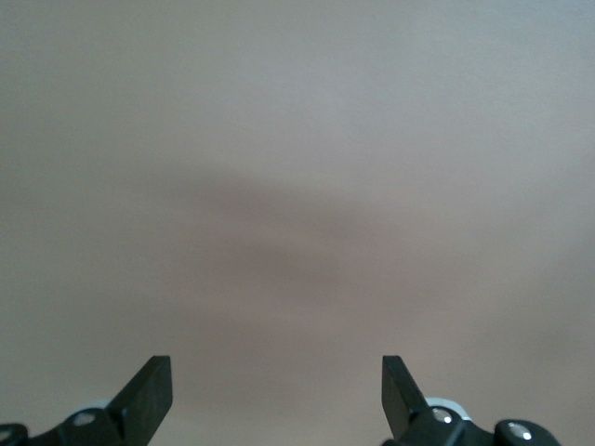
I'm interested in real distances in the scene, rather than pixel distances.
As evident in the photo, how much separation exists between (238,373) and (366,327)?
0.611ft

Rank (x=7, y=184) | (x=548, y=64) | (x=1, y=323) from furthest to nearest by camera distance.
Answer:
(x=1, y=323), (x=7, y=184), (x=548, y=64)

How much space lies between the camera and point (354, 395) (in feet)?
1.632

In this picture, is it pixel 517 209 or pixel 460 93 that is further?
pixel 517 209

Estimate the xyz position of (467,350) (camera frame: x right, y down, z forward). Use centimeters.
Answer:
(22.3, 16.6, 47.9)

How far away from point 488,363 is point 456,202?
0.230m

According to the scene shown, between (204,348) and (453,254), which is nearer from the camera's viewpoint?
(453,254)

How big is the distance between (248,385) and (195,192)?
273mm

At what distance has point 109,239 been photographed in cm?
45.3

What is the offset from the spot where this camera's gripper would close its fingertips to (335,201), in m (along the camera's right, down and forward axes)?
(0.052, -0.094, 0.273)

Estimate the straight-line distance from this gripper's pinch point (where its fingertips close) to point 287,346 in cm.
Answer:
33.3

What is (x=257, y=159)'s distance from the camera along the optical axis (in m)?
0.427

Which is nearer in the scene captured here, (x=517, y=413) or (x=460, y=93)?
(x=460, y=93)

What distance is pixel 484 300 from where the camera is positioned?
1.518 ft

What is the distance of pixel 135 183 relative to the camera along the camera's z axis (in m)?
0.437

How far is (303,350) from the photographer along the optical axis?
484 mm

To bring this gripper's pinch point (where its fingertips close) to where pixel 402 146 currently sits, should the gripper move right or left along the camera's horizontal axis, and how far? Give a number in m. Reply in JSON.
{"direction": "right", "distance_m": 0.129}

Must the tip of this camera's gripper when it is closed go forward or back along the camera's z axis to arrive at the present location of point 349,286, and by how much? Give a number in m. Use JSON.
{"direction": "forward", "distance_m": 0.298}

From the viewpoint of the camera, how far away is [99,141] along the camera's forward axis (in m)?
0.426

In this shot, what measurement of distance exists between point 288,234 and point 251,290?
0.292ft

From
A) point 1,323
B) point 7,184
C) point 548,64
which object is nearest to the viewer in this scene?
point 548,64

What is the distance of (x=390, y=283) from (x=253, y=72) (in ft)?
0.995

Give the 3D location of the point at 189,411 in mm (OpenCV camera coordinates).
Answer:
(-158, 262, 508)

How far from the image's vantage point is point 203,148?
0.425m

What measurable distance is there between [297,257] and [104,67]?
31.6 cm

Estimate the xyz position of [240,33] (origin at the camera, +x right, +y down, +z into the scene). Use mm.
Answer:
(-67, -214, 397)

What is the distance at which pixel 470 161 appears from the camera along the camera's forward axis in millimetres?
423
